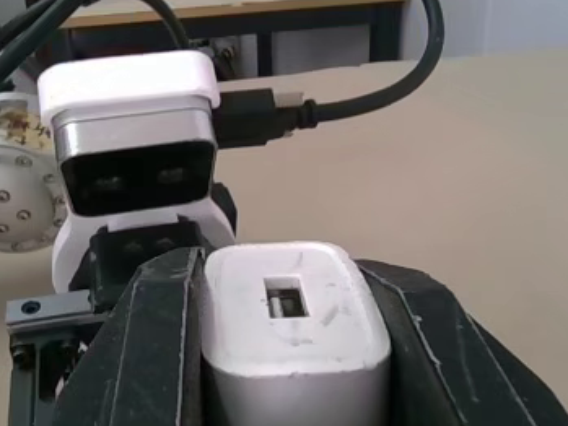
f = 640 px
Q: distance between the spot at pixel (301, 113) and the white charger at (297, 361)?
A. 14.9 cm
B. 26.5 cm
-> A
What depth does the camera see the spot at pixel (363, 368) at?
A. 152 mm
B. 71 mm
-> B
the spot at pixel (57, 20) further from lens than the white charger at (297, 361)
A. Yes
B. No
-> A
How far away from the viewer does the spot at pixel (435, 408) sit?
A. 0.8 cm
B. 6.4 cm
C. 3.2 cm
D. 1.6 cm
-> B
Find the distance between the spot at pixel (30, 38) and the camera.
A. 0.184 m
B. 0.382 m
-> A
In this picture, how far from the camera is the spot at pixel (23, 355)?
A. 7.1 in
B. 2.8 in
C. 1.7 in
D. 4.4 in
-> A
